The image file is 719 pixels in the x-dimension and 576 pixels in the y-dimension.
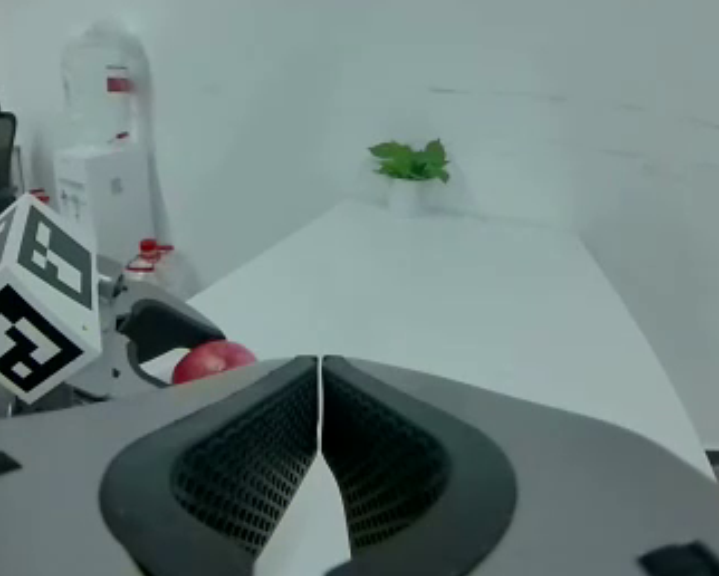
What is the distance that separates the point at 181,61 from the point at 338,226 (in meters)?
0.839

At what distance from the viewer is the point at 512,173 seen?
0.739 meters

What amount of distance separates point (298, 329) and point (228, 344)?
0.548ft

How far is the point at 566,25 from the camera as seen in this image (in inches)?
21.02

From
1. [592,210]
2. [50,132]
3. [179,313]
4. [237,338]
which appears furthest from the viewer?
[50,132]

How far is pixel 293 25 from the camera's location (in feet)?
2.340

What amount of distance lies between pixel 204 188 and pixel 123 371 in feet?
3.451

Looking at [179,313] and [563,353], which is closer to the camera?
[179,313]

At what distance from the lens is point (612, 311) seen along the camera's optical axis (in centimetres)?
47.0

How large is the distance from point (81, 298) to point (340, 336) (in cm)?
29.5

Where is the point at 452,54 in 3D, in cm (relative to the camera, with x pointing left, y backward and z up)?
(-23.0, -64.6, 52.7)

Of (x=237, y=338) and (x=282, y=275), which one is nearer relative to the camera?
(x=237, y=338)

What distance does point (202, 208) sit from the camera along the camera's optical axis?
3.669 ft

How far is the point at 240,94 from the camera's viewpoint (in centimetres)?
86.3

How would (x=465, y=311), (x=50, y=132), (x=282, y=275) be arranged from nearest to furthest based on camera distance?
(x=465, y=311)
(x=282, y=275)
(x=50, y=132)

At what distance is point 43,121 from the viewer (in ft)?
4.327

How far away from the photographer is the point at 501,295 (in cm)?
51.0

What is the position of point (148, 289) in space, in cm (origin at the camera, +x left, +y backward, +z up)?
(17.3, -25.5, -0.9)

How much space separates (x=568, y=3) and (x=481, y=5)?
20.2cm

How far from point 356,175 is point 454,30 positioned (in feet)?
1.471

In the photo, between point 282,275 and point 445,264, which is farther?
point 445,264

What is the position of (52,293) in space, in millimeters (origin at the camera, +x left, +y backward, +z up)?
(151, -135, -13)

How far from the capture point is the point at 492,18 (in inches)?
22.71
